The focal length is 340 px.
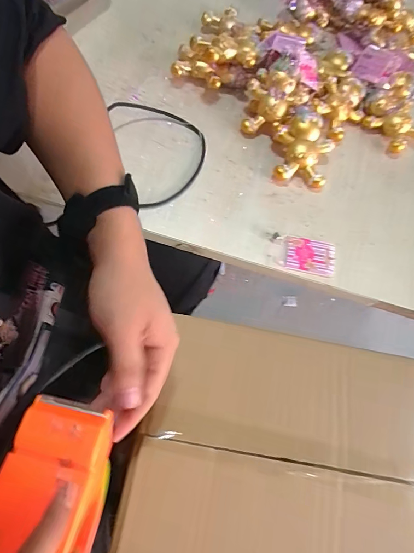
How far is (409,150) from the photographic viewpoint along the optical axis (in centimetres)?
50.6

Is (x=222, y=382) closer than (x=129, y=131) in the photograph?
Yes

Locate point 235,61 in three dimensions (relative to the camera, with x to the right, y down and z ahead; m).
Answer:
(0.041, -0.305, 0.462)

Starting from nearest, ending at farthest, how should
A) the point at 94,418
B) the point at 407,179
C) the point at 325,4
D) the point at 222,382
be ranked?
the point at 94,418
the point at 222,382
the point at 407,179
the point at 325,4

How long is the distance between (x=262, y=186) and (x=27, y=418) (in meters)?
0.364

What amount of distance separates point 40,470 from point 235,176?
375 millimetres

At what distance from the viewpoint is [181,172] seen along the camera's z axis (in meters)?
0.451

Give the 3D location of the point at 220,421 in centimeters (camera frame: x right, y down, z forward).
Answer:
(1.4, 15.6, 38.1)

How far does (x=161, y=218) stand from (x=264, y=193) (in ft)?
0.474

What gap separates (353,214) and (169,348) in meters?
0.326

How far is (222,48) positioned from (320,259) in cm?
31.6

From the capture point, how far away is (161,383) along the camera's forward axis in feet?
0.959

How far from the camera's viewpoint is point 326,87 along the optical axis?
1.595 ft

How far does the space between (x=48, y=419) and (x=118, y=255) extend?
0.425ft

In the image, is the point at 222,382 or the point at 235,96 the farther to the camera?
the point at 235,96

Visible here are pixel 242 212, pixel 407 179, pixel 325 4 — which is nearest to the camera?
pixel 242 212

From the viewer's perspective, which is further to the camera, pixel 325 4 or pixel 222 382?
pixel 325 4

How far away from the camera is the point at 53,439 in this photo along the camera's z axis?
251mm

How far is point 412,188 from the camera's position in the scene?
0.486 m

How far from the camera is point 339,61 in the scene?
520mm

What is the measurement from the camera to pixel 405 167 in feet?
1.630

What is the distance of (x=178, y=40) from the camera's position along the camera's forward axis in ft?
1.760

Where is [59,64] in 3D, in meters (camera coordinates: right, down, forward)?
(-0.135, -0.195, 0.300)
